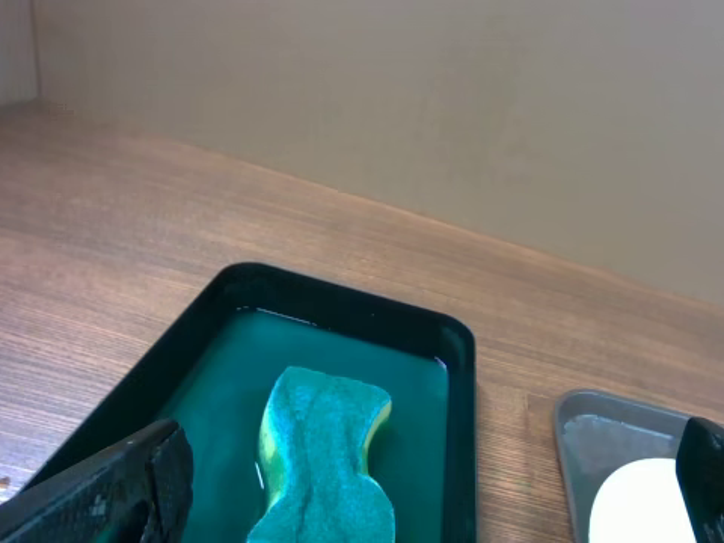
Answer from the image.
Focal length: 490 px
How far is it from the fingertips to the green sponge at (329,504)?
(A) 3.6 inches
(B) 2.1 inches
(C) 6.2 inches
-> C
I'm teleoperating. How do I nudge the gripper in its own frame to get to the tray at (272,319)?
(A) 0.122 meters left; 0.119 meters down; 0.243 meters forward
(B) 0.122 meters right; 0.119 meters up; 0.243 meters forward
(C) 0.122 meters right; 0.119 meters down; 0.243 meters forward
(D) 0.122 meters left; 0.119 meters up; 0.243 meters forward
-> A
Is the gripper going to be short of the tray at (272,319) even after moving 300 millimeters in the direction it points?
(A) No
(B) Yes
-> A
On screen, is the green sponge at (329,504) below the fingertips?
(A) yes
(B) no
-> A
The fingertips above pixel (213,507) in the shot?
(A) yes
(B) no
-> A
